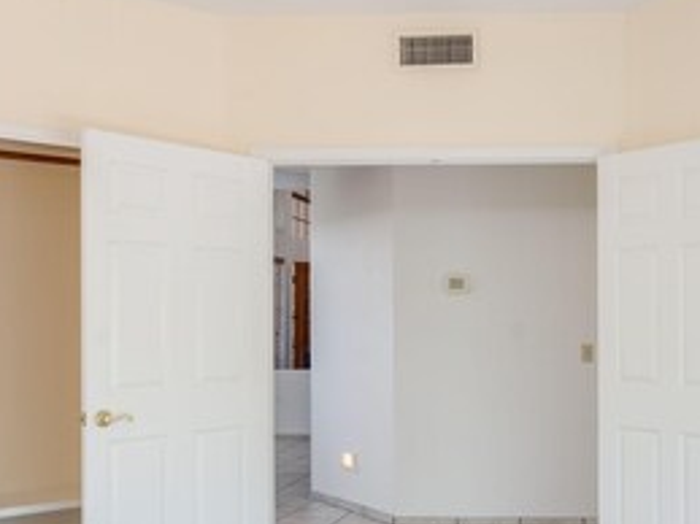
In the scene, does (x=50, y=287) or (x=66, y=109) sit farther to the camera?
(x=50, y=287)

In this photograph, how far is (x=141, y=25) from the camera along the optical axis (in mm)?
4015

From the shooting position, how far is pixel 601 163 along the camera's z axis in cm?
377

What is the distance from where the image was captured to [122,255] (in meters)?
3.53

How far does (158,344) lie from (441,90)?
5.64 ft

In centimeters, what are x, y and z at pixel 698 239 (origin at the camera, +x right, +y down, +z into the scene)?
(145, -10, 335)

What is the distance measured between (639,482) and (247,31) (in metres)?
2.78

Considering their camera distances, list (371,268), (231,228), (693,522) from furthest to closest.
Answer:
(371,268) > (231,228) > (693,522)

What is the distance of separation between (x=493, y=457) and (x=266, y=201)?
7.85 ft

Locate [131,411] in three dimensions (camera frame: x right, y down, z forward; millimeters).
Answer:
(-879, 623, 3496)

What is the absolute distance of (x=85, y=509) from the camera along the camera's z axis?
3356 millimetres

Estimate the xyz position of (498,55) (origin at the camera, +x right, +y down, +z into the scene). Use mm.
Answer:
(702, -947, 3913)

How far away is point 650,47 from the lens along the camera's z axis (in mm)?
3740

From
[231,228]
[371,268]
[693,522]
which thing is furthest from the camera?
[371,268]

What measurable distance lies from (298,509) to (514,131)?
10.9 feet

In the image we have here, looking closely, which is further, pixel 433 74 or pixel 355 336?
pixel 355 336

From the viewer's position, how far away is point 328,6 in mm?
3977

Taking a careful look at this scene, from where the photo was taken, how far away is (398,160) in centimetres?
401

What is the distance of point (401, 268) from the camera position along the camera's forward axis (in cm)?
549

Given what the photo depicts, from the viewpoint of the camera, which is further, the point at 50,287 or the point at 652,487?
the point at 50,287

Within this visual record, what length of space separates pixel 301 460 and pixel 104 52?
4922mm

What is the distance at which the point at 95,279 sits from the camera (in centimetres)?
345

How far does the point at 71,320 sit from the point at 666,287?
9.84 ft
